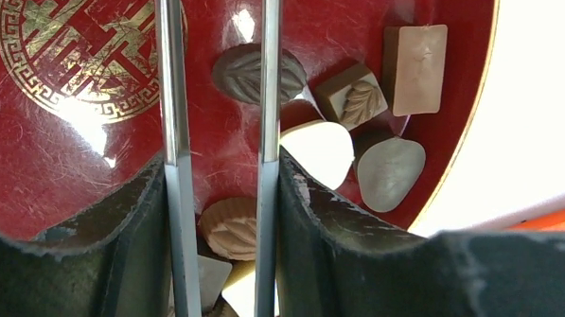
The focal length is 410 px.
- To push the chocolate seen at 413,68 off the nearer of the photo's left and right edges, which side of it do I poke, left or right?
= left
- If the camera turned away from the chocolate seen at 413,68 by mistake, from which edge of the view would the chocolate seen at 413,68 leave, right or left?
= right
